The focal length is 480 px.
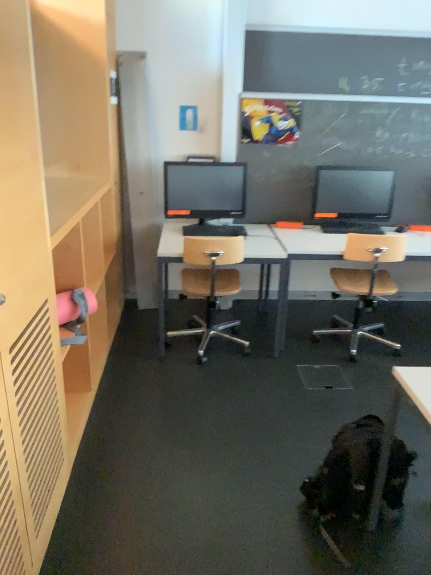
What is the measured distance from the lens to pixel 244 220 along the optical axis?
3.68 metres

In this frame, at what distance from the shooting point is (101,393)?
2.77 metres

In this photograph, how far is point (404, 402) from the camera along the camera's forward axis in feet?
6.33

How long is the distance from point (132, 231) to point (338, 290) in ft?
5.59

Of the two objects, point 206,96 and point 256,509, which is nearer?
point 256,509

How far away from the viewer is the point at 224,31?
328 centimetres

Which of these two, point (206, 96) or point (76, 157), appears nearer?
point (76, 157)

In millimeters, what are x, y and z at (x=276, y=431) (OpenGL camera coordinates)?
(318, -776, -2482)

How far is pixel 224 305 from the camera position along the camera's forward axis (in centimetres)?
399

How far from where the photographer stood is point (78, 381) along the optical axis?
2.45 metres

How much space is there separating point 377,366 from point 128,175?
2316 millimetres

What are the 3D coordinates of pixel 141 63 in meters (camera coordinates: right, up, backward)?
(-0.54, 1.60, -3.52)

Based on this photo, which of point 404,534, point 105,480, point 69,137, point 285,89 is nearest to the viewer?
point 404,534

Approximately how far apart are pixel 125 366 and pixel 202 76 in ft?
7.16

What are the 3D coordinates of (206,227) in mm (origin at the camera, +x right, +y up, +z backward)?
(-52, 347, -3064)

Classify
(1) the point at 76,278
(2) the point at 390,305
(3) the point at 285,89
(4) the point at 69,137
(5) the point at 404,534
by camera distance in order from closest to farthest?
(5) the point at 404,534 < (1) the point at 76,278 < (4) the point at 69,137 < (3) the point at 285,89 < (2) the point at 390,305

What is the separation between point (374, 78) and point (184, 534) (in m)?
3.24

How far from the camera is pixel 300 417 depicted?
2.60 meters

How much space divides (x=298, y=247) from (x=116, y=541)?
6.70 ft

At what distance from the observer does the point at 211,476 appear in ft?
7.07

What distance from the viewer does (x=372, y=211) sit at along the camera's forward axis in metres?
3.52

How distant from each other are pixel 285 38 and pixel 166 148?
117cm

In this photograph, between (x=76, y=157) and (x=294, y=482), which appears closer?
(x=294, y=482)
